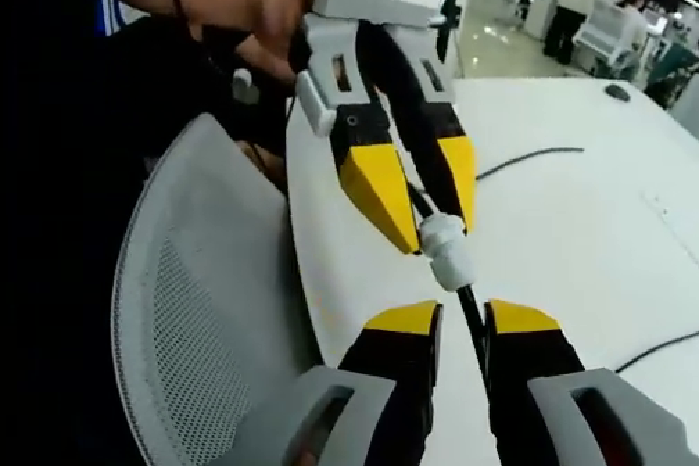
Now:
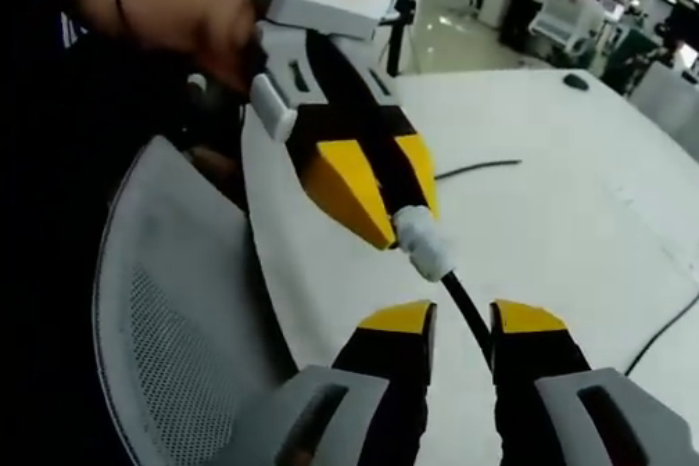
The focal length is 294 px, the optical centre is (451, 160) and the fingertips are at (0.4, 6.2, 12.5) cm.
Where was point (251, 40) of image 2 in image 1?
[298, 33]
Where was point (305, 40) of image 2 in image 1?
[356, 31]
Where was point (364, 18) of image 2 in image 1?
[415, 7]
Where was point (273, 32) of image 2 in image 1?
[320, 25]
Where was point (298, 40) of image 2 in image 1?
[347, 32]
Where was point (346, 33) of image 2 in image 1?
[399, 22]
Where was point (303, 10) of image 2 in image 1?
[348, 3]
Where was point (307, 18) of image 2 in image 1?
[354, 11]
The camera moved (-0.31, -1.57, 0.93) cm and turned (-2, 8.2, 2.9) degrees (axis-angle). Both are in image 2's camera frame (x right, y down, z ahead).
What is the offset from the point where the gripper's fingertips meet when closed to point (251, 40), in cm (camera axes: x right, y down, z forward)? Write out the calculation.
Same point in image 1: (298, 33)
Lens distortion: too large to triangulate
Estimated depth ≈ 13.6 cm
Right of the camera ≈ -12.0 cm
Down from the camera ≈ -7.2 cm
Offset = (right, down, depth) − fingertips = (-12.0, -7.2, 13.6) − (0.4, 6.2, 12.5) = (-12.4, -13.4, 1.1) cm
Between the fingers? no
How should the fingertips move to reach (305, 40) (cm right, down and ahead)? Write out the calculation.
Same point in image 1: (356, 31)
Lens distortion: too large to triangulate
Estimated depth ≈ 14.7 cm
Right of the camera ≈ -8.6 cm
Down from the camera ≈ -7.0 cm
Offset = (right, down, depth) − fingertips = (-8.6, -7.0, 14.7) − (0.4, 6.2, 12.5) = (-9.0, -13.2, 2.2) cm
Between the fingers? no
